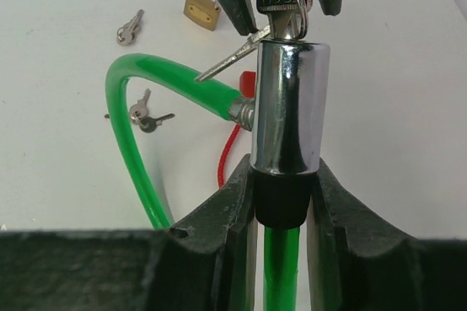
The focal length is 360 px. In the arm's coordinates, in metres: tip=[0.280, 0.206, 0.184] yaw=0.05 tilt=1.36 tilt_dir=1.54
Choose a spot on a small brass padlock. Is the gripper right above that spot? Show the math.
Small brass padlock: at (202, 10)
Going straight down, the gripper lands at: (284, 163)
Gap right in the picture ≈ -0.032 m
Gap up in the picture ≈ 0.218 m
Picture right, in the arm's axes = (cos(yaw), sin(yaw)) = (cos(0.05), sin(0.05)) = (0.999, 0.050)
Picture up, in the arm's axes = (-sin(yaw), cos(yaw)) = (-0.050, 0.999)
Move = gap right * picture right + gap up * picture up = -0.032 * (0.999, 0.050) + 0.218 * (-0.050, 0.999) = (-0.043, 0.216) m
Goal = tip + move = (0.280, 0.206) + (-0.043, 0.216) = (0.237, 0.422) m
Distance to move = sqrt((-0.043)^2 + 0.216^2) = 0.220 m
Lined up (within 0.02 m)? 0.220 >= 0.02, so no
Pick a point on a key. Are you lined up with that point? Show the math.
Key: at (150, 122)
Going straight down, the gripper lands at: (284, 163)
Gap right in the picture ≈ -0.063 m
Gap up in the picture ≈ 0.093 m
Picture right, in the arm's axes = (cos(yaw), sin(yaw)) = (cos(0.05), sin(0.05)) = (0.999, 0.050)
Picture up, in the arm's axes = (-sin(yaw), cos(yaw)) = (-0.050, 0.999)
Move = gap right * picture right + gap up * picture up = -0.063 * (0.999, 0.050) + 0.093 * (-0.050, 0.999) = (-0.068, 0.090) m
Goal = tip + move = (0.280, 0.206) + (-0.068, 0.090) = (0.212, 0.296) m
Distance to move = sqrt((-0.068)^2 + 0.090^2) = 0.113 m
Lined up (within 0.02 m)? 0.113 >= 0.02, so no
